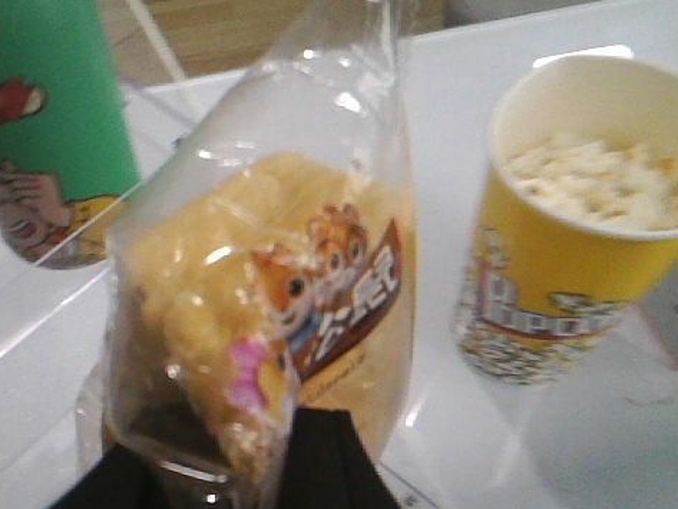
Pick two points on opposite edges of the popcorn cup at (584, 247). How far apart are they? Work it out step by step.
Physical size ≈ 18.7 cm
Edges: (562, 374), (618, 59)
Size in pixels = sqrt((618 - 562)^2 + (374 - 59)^2) = 320 px
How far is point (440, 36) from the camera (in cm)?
66.5
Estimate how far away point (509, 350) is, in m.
0.43
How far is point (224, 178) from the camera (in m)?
0.12
